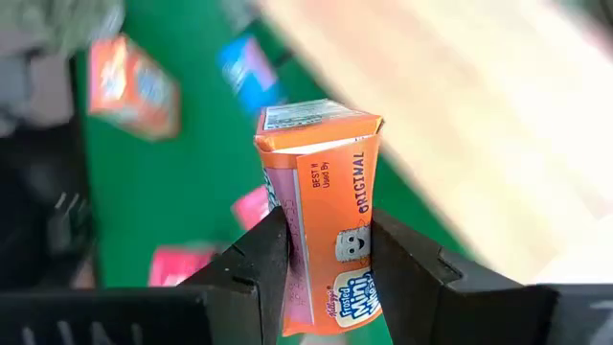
Prompt: Give me the depth of point <110, 193>.
Response: The depth is 0.440 m.

Prompt: Give me the depth of point <50, 34>.
Response: The depth is 0.393 m.

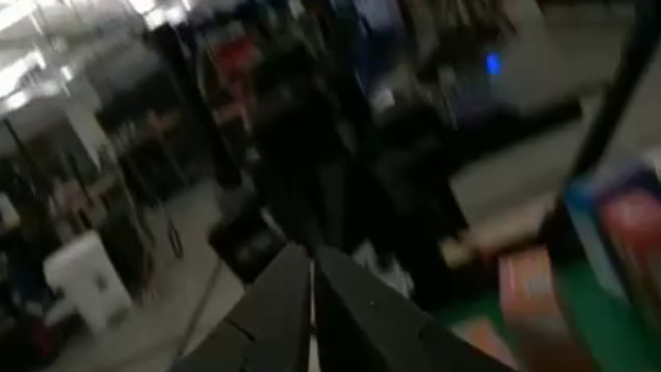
Prompt: Give me the depth of point <259, 249>.
Response: The depth is 0.421 m.

Prompt: Give me the depth of point <59, 344>.
Response: The depth is 3.958 m.

